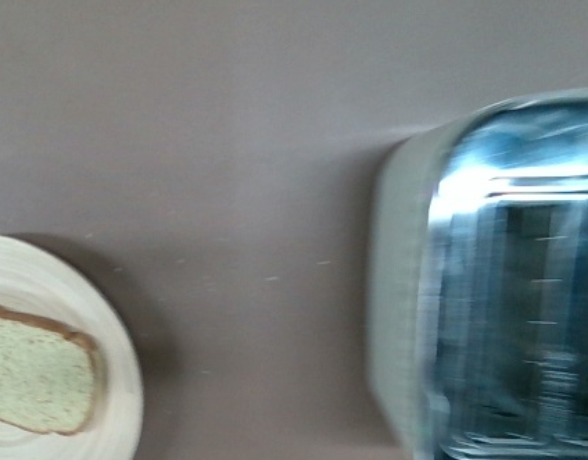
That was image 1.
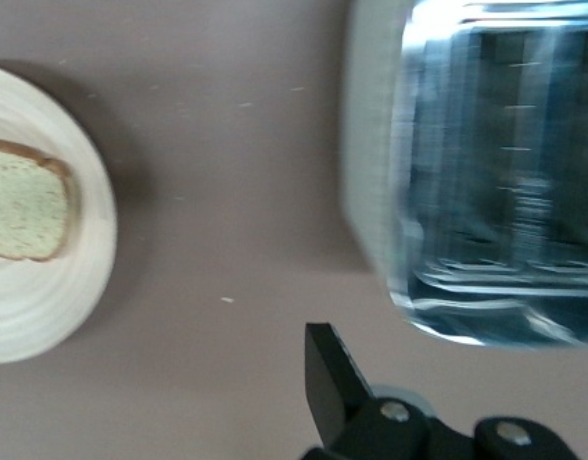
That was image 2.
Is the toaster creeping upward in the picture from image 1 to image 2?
Yes
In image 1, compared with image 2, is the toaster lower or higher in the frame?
Lower
